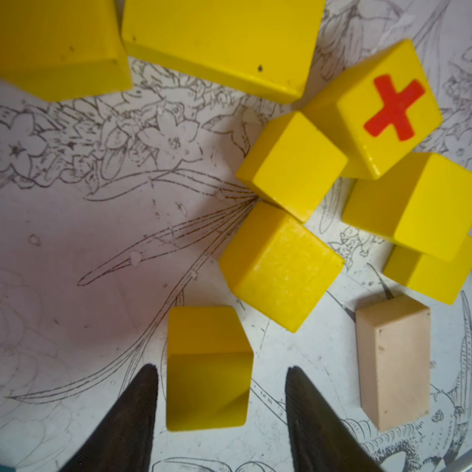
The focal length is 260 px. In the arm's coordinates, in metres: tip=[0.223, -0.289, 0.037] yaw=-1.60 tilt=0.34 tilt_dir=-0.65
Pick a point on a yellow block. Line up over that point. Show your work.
Yellow block: pixel (209, 376)
Where the gripper would land: (223, 381)
Offset right in the image ≈ -0.006 m
Offset up in the image ≈ 0.005 m
Image right, in the arm's axes = (cos(yaw), sin(yaw)) = (cos(-1.60), sin(-1.60)) = (-0.029, -1.000)
Image up, in the arm's axes = (-sin(yaw), cos(yaw)) = (1.000, -0.029)
Move = offset right × image right + offset up × image up = -0.006 × (-0.029, -1.000) + 0.005 × (1.000, -0.029) = (0.005, 0.006) m
New position = tip + move = (0.223, -0.289) + (0.005, 0.006) = (0.228, -0.283) m
Length of the move = √(0.005² + 0.006²) = 0.008 m
Already lined up (within 0.02 m)? 0.008 < 0.02, so yes
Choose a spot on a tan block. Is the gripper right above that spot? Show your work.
Tan block: pixel (392, 323)
Where the gripper would land: (223, 381)
Offset right in the image ≈ 0.081 m
Offset up in the image ≈ 0.006 m
Image right, in the arm's axes = (cos(yaw), sin(yaw)) = (cos(-1.60), sin(-1.60)) = (-0.029, -1.000)
Image up, in the arm's axes = (-sin(yaw), cos(yaw)) = (1.000, -0.029)
Move = offset right × image right + offset up × image up = 0.081 × (-0.029, -1.000) + 0.006 × (1.000, -0.029) = (0.004, -0.081) m
New position = tip + move = (0.223, -0.289) + (0.004, -0.081) = (0.227, -0.370) m
Length of the move = √(0.004² + (-0.081)²) = 0.081 m
Lined up (within 0.02 m)? 0.081 ≥ 0.02, so no
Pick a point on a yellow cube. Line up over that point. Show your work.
Yellow cube: pixel (376, 112)
Where the gripper would land: (223, 381)
Offset right in the image ≈ 0.047 m
Offset up in the image ≈ 0.086 m
Image right, in the arm's axes = (cos(yaw), sin(yaw)) = (cos(-1.60), sin(-1.60)) = (-0.029, -1.000)
Image up, in the arm's axes = (-sin(yaw), cos(yaw)) = (1.000, -0.029)
Move = offset right × image right + offset up × image up = 0.047 × (-0.029, -1.000) + 0.086 × (1.000, -0.029) = (0.085, -0.049) m
New position = tip + move = (0.223, -0.289) + (0.085, -0.049) = (0.308, -0.338) m
Length of the move = √(0.085² + (-0.049)²) = 0.098 m
Already lined up (within 0.02 m)? 0.098 ≥ 0.02, so no
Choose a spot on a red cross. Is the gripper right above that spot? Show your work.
Red cross: pixel (397, 102)
Where the gripper would land: (223, 381)
Offset right in the image ≈ 0.054 m
Offset up in the image ≈ 0.089 m
Image right, in the arm's axes = (cos(yaw), sin(yaw)) = (cos(-1.60), sin(-1.60)) = (-0.029, -1.000)
Image up, in the arm's axes = (-sin(yaw), cos(yaw)) = (1.000, -0.029)
Move = offset right × image right + offset up × image up = 0.054 × (-0.029, -1.000) + 0.089 × (1.000, -0.029) = (0.087, -0.057) m
New position = tip + move = (0.223, -0.289) + (0.087, -0.057) = (0.310, -0.346) m
Length of the move = √(0.087² + (-0.057)²) = 0.104 m
Lined up (within 0.02 m)? 0.104 ≥ 0.02, so no
